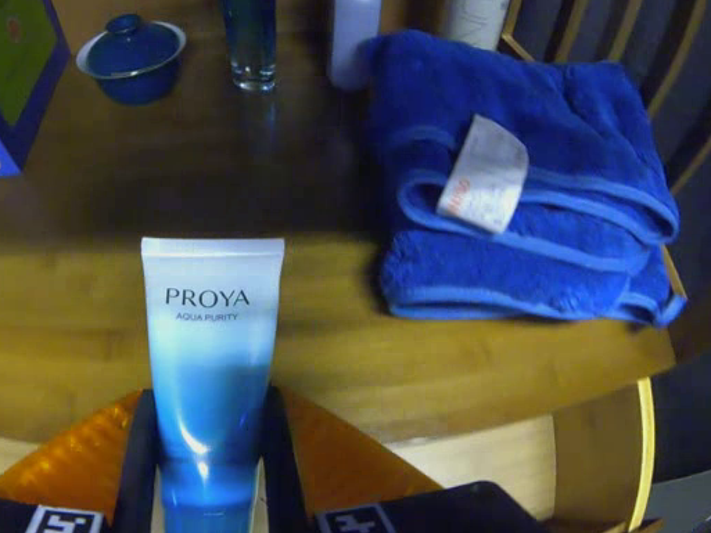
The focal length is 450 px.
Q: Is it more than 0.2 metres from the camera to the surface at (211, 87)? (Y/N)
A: Y
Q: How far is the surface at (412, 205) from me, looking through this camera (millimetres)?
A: roughly 187 millimetres
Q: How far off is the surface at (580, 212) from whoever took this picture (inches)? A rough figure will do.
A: roughly 8 inches
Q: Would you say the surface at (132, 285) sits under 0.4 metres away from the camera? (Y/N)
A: Y
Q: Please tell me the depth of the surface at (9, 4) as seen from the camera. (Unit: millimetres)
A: roughly 183 millimetres
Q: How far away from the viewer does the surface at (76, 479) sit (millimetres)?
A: roughly 75 millimetres
